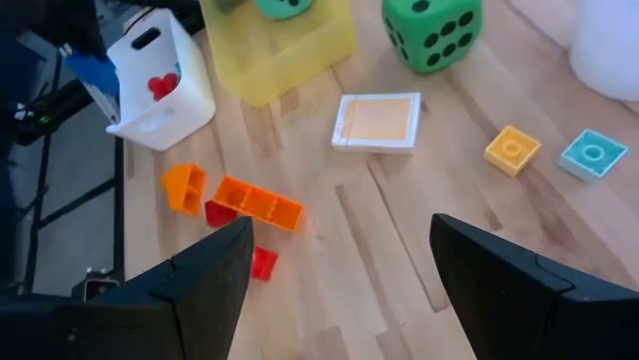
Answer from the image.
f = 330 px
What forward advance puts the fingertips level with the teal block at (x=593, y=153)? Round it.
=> about 6in
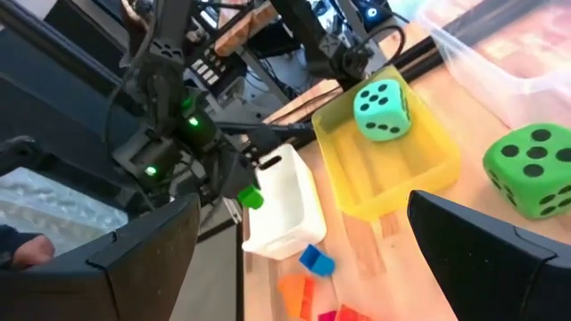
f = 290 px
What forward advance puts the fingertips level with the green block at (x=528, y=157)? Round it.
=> about 8in
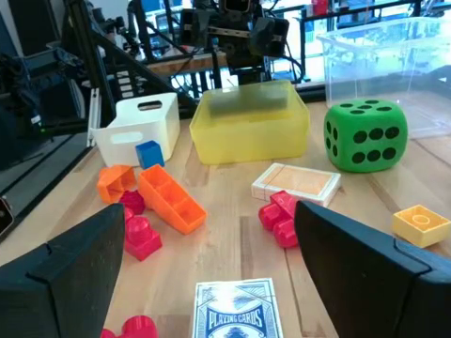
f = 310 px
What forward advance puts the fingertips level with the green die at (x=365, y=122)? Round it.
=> about 11in
